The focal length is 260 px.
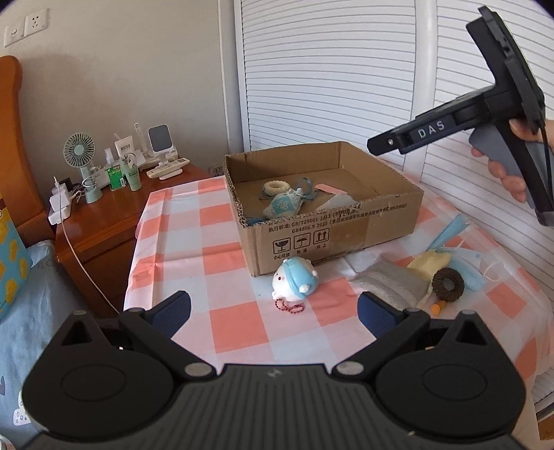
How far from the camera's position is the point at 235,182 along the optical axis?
1.603 feet

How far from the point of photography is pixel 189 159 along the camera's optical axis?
1.020 meters

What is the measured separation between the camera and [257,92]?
903 mm

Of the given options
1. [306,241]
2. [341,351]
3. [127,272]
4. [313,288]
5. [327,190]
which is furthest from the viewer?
[127,272]

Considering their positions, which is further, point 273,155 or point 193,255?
point 273,155

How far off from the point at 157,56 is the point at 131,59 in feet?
0.329

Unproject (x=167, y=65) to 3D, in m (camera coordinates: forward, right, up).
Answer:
(0.752, -0.396, 0.619)

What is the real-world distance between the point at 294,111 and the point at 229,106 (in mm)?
346

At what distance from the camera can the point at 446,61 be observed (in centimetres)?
34.9

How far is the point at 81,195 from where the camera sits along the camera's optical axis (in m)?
0.655

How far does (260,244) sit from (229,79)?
936 millimetres

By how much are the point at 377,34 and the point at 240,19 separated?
0.603m

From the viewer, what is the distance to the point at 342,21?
50.0 centimetres

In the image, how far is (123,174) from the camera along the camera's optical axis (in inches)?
25.05

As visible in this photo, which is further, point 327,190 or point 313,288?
point 327,190

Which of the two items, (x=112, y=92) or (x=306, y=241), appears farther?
(x=112, y=92)

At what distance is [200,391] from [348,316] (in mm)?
238

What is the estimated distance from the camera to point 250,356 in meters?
0.231

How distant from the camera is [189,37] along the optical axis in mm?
738

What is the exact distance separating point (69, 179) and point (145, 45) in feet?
1.772

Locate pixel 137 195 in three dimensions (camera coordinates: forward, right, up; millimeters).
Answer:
(636, -373, 103)

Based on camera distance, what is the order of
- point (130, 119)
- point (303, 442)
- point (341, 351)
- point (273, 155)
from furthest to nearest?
point (130, 119) > point (273, 155) > point (341, 351) > point (303, 442)

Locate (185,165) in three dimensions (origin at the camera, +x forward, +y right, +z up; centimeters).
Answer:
(77.5, -28.3, 21.5)
